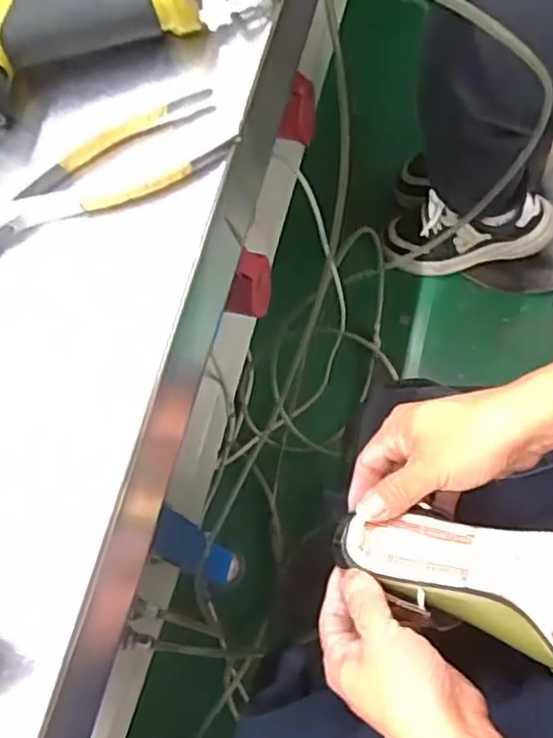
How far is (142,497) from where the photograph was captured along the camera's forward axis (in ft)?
1.74

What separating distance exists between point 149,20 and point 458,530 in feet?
1.19

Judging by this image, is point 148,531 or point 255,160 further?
point 255,160

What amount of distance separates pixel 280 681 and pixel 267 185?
0.57 metres

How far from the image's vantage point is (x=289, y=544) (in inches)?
42.11

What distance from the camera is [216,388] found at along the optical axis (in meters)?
0.88

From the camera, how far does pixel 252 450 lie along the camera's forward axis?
109.4cm

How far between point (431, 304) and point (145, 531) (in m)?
0.81

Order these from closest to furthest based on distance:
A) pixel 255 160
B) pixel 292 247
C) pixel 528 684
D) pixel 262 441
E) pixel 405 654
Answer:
pixel 405 654
pixel 528 684
pixel 255 160
pixel 292 247
pixel 262 441

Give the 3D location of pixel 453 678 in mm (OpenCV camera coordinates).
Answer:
(106, 186, 371)

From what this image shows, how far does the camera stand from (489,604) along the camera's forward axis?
0.40 meters

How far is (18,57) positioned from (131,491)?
28.4cm

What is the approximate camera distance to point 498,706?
0.43 meters

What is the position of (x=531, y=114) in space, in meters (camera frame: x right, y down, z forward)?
(0.268, -0.258, 0.705)

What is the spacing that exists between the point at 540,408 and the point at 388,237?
85.8cm

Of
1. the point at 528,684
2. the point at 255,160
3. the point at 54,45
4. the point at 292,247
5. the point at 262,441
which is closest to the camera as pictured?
the point at 528,684

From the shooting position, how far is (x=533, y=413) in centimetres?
39.4

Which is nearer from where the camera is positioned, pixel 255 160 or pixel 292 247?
pixel 255 160

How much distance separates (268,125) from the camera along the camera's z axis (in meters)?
0.82

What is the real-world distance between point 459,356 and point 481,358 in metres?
0.04

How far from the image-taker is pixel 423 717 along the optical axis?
1.136ft

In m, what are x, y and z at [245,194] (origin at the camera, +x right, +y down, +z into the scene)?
(-0.028, -0.203, 0.875)

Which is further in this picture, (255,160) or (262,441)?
(262,441)
